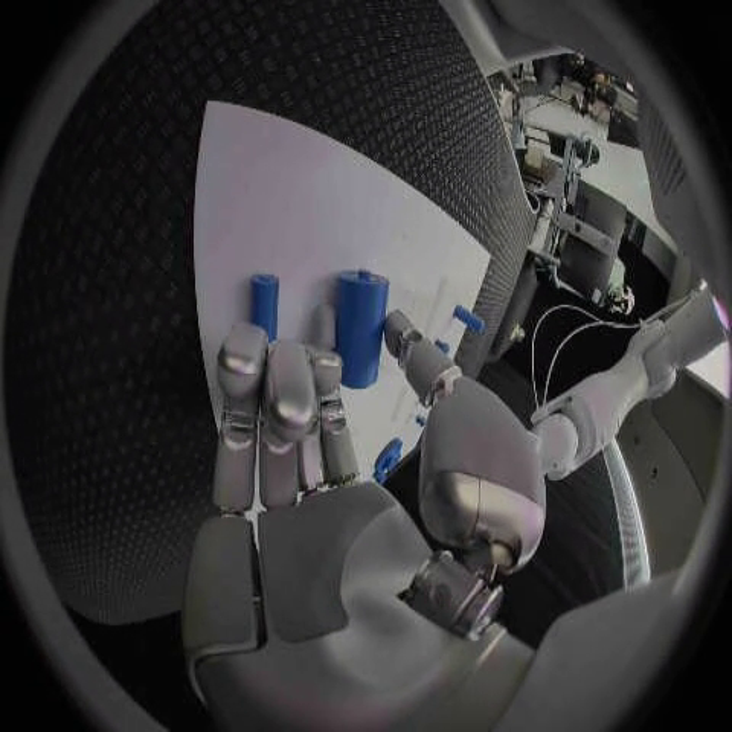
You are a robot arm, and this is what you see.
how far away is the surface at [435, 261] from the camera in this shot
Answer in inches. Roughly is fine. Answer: About 7 inches from the camera.
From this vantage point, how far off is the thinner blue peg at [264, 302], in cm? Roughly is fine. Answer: Estimated at 9 centimeters.
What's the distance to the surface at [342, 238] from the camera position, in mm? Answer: The depth is 116 millimeters.
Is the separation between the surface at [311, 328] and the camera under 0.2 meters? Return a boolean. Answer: True
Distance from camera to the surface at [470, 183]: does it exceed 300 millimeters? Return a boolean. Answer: False
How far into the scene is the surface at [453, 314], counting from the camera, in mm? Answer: Looks like 259 millimeters.
